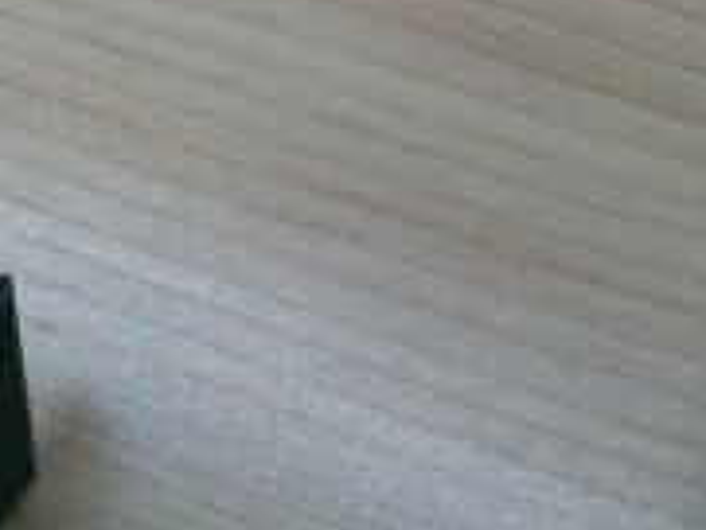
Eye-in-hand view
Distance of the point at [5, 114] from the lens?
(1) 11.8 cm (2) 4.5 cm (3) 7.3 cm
1

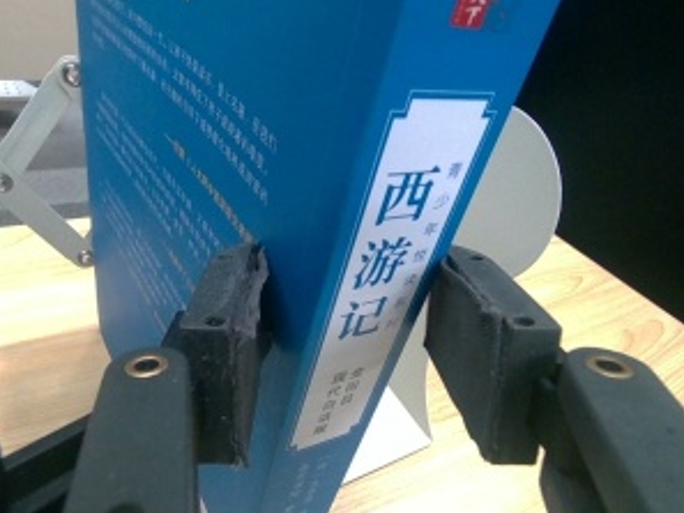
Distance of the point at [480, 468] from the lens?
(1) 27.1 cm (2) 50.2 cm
1

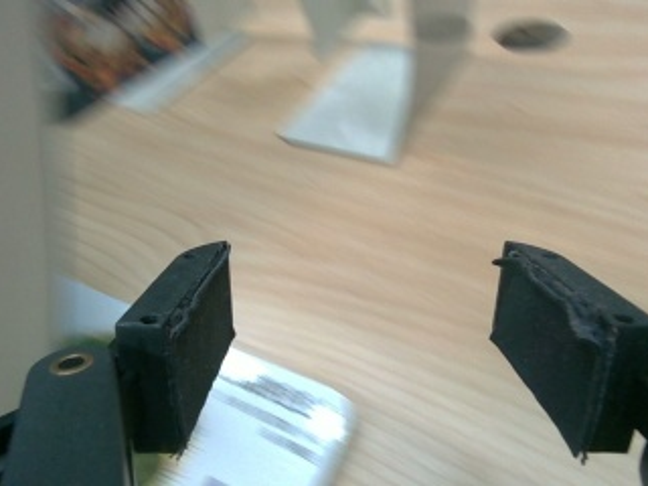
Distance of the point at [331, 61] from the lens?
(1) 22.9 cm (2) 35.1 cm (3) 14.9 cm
2

